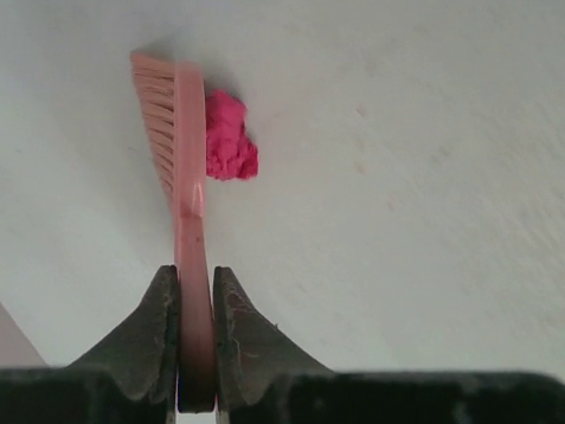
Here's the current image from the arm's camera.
Out of the surface at (267, 21) and the surface at (366, 295), the one further from the camera is the surface at (366, 295).
The Euclidean distance from the surface at (520, 367) to the surface at (238, 360) measures 8.8 inches.
The surface at (462, 261) sits 9.6 inches from the camera.
Looking through the camera, the surface at (546, 236) is about 8.9 inches away.
From where the picture was taken, the surface at (238, 360) is about 3.2 inches away.
